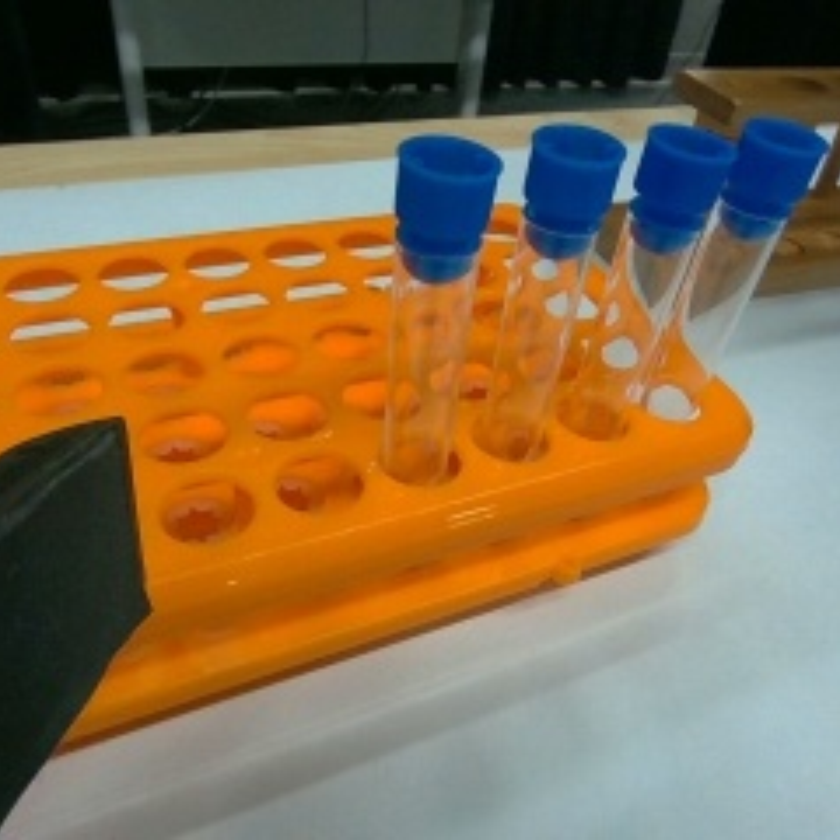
<question>With sorted(objs, key=lambda o: o.x), would the test tube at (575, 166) appear after or before a detection at the image's centre column?</question>
<answer>after</answer>
<question>Because of the test tube, which side of the frame is the safe lane, left or right?</question>
<answer>left</answer>
